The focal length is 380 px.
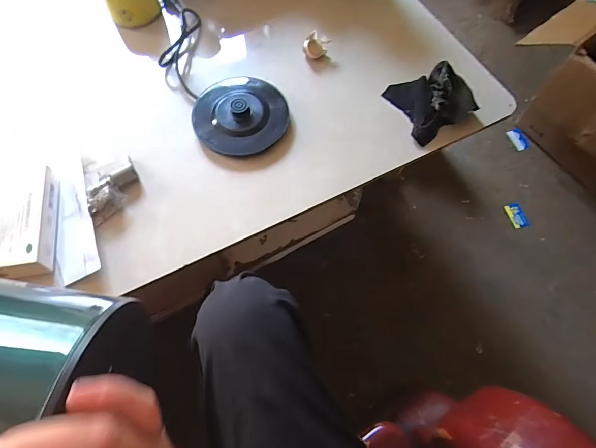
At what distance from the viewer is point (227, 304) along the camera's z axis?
0.394m

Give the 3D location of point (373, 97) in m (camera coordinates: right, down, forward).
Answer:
(0.121, -0.202, 0.611)

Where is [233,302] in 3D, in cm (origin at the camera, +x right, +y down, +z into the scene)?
(-6.7, 8.1, 39.4)

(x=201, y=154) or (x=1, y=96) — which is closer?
(x=201, y=154)

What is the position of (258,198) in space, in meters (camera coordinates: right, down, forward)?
(-0.055, -0.035, 0.530)

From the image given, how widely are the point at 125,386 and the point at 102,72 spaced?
0.665 m

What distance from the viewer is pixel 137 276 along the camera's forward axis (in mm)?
485

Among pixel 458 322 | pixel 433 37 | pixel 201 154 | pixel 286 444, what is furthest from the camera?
pixel 458 322

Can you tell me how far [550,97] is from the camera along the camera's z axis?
1.023 meters

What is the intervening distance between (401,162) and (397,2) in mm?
324

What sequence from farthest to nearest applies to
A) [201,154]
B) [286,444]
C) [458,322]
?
[458,322] > [201,154] > [286,444]

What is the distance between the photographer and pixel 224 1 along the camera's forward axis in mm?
718

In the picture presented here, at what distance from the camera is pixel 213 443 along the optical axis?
15.85 inches

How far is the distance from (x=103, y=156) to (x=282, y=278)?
1.816 feet

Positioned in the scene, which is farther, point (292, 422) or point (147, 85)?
point (147, 85)

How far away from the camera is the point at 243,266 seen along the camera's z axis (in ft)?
2.841

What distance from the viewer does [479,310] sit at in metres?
0.890

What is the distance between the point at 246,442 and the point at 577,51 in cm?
109.1

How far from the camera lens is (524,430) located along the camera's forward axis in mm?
344

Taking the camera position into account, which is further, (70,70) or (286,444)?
(70,70)

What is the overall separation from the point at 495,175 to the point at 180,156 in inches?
36.51

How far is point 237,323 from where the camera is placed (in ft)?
1.258

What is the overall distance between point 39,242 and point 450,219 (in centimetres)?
91.6
